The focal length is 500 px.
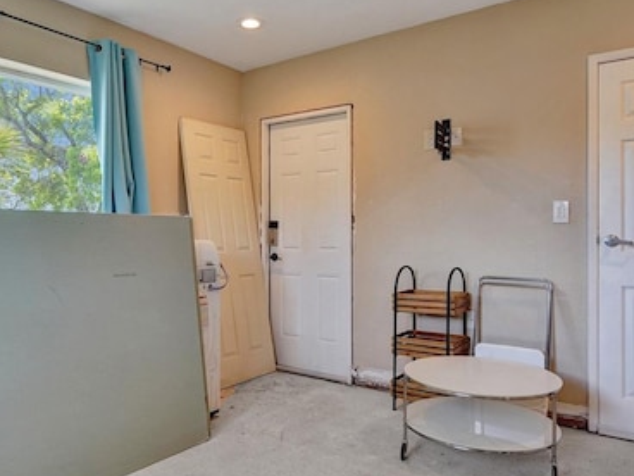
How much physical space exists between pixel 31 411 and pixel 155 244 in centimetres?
103

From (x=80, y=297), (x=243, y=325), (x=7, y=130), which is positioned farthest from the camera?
(x=243, y=325)

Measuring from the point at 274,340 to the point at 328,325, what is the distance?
578 millimetres

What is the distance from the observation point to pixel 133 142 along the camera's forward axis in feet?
11.0

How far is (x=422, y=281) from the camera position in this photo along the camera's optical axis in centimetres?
363

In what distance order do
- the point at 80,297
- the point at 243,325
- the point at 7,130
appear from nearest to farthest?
the point at 80,297, the point at 7,130, the point at 243,325

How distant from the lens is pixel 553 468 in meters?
2.39

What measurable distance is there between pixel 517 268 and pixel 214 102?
2713 millimetres

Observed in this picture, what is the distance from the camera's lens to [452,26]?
3.48 meters

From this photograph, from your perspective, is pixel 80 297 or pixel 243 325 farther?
pixel 243 325

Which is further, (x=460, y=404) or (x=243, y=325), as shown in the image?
(x=243, y=325)

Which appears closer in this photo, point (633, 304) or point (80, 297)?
point (80, 297)

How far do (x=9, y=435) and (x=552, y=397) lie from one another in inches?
94.9

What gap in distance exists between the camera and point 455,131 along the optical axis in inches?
137

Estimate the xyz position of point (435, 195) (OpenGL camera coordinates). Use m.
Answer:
(0.82, 0.30, -3.58)

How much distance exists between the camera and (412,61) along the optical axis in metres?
3.65

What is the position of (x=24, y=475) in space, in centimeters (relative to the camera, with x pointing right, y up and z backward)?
(-124, -100, -208)

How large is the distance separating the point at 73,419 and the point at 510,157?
2.90m

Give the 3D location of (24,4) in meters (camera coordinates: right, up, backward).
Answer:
(-1.74, 1.39, -2.88)

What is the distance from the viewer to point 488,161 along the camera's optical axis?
3.37 meters

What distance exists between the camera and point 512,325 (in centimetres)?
329

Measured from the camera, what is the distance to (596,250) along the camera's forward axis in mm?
3020

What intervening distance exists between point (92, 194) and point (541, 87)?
2.96m
